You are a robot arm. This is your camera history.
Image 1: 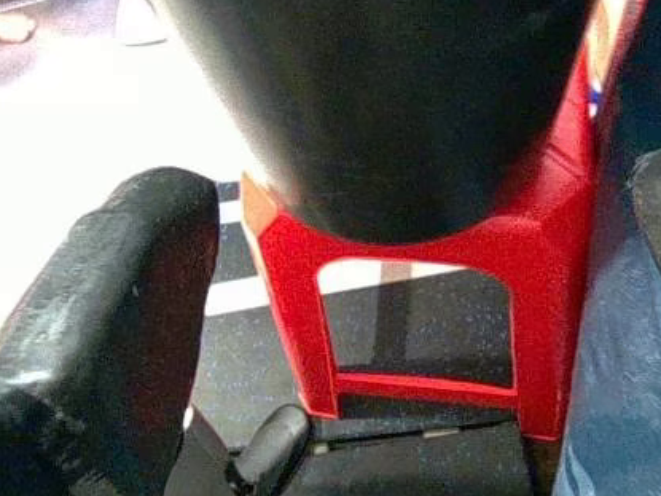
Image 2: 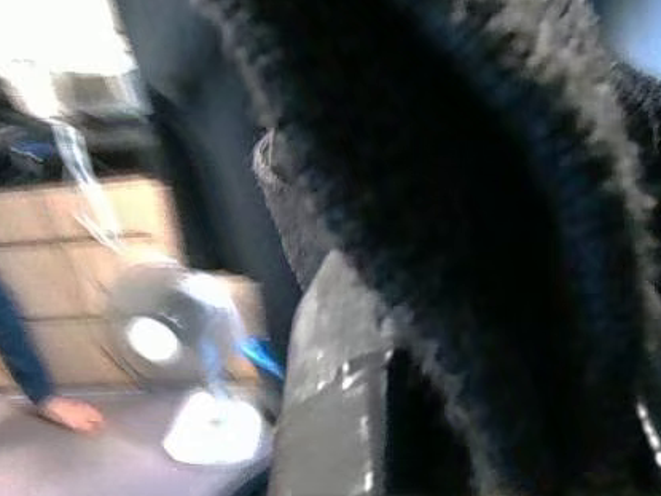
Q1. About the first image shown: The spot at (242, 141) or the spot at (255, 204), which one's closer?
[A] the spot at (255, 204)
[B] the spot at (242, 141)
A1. B

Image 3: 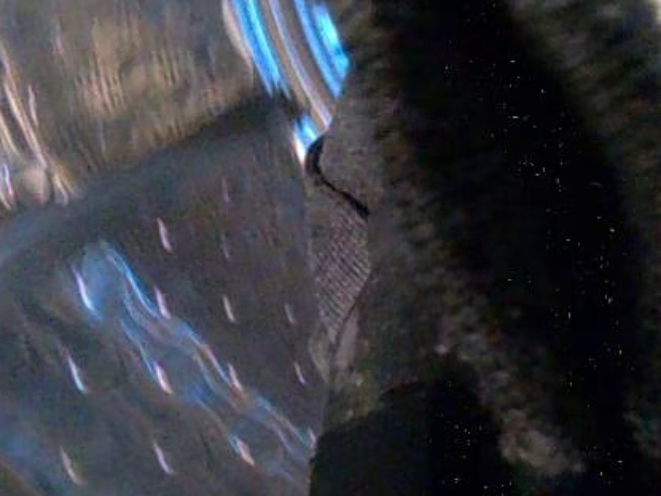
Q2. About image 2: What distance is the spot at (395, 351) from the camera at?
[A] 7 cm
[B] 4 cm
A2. A

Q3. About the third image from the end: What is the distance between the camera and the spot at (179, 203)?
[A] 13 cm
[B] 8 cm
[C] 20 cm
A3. B

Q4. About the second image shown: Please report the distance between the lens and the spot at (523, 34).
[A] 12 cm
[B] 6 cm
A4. B

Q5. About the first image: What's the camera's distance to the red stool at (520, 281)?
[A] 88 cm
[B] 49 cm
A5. B

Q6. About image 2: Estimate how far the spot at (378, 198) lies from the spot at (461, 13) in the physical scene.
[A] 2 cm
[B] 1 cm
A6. A

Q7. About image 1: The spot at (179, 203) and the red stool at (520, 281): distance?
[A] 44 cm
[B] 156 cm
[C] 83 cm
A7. A

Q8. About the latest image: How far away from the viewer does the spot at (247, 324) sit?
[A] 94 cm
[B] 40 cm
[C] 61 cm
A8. B

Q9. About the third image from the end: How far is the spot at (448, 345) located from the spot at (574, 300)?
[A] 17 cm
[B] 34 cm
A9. B

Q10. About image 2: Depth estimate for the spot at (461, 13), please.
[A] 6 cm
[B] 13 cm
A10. A

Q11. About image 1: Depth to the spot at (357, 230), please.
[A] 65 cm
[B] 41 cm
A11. B

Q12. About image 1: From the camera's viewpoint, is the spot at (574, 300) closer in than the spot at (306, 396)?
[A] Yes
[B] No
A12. A

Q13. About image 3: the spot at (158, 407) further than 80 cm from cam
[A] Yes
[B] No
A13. B

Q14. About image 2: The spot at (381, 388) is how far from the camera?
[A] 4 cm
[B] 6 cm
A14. B

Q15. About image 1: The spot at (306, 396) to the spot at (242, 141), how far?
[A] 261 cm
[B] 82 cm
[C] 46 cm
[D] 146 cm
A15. C

